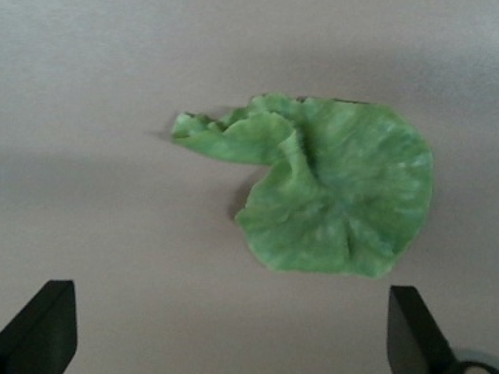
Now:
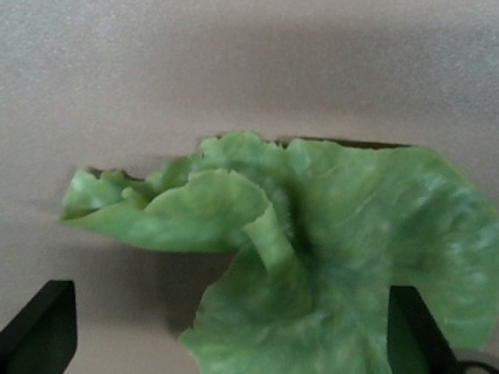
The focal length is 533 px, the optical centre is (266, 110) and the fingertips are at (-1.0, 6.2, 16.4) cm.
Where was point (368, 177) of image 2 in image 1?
[350, 119]
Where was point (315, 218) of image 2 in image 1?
[319, 144]
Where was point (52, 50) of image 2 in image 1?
[167, 42]
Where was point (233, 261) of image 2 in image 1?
[270, 169]
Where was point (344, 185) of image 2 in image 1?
[336, 123]
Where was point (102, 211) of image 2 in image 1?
[195, 136]
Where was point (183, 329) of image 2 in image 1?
[238, 210]
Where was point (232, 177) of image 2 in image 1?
[273, 116]
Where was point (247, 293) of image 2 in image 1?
[277, 187]
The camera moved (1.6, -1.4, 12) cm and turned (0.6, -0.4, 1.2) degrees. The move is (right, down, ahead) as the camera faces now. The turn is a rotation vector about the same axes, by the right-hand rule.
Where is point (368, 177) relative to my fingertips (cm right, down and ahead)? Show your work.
Match in image 1: (350, 119)
Lens distortion: small
Without the rotation = (350, 119) rotated by (-0.6, 0.4, -1.2) degrees = (354, 123)
Shift in y = 123 − 177 = -54 px
Pixels from centre = 123 − 110 = 13 px
Depth = (focal length × move down − pixels from centre × move ahead) ÷ shift = (533 × (-1.4) − 13 × 12) ÷ (-54) = (-746.2 − 156) ÷ (-54) = -902.2 ÷ (-54) = 16.7 cm
Right of the camera = (x − centre x) × depth ÷ focal length = (368 − 266) × 16.7 ÷ 533 = 3.2 cm
Down from the camera = (y − centre y) × depth ÷ focal length = (177 − 110) × 16.7 ÷ 533 = 2.1 cm
From the fingertips = (right, down, depth) − fingertips = (3.2, 2.1, 16.7) − (-1.0, 6.2, 16.4) = (4.2, -4.1, 0.3) cm
Between the fingers? no
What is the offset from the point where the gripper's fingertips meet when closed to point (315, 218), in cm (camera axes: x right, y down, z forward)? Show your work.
Match in image 1: (319, 144)
Lens distortion: small
Without the rotation = (319, 144) rotated by (-0.6, 0.4, -1.2) degrees = (324, 148)
Shift in y = 148 − 218 = -70 px
Pixels from centre = 148 − 110 = 38 px
Depth = (focal length × move down − pixels from centre × move ahead) ÷ shift = (533 × (-1.4) − 38 × 12) ÷ (-70) = (-746.2 − 456) ÷ (-70) = -1202.2 ÷ (-70) = 17.2 cm
Right of the camera = (x − centre x) × depth ÷ focal length = (315 − 266) × 17.2 ÷ 533 = 1.6 cm
Down from the camera = (y − centre y) × depth ÷ focal length = (218 − 110) × 17.2 ÷ 533 = 3.5 cm
From the fingertips = (right, down, depth) − fingertips = (1.6, 3.5, 17.2) − (-1.0, 6.2, 16.4) = (2.6, -2.7, 0.8) cm
Between the fingers? no
